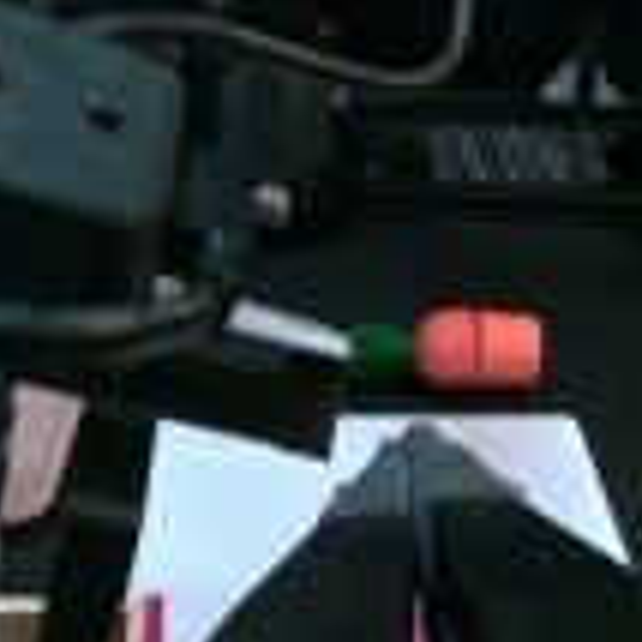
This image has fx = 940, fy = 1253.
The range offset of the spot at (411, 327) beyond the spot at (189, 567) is 5 in.
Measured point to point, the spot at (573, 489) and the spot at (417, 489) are 14 in apart.
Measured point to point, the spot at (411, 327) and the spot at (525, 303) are 3 in apart.
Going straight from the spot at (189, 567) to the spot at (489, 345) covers 7 in.
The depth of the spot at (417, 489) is 5 in.
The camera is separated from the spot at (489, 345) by 19 in.
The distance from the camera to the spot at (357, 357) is 19 in.
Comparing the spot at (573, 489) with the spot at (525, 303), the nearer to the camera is the spot at (573, 489).
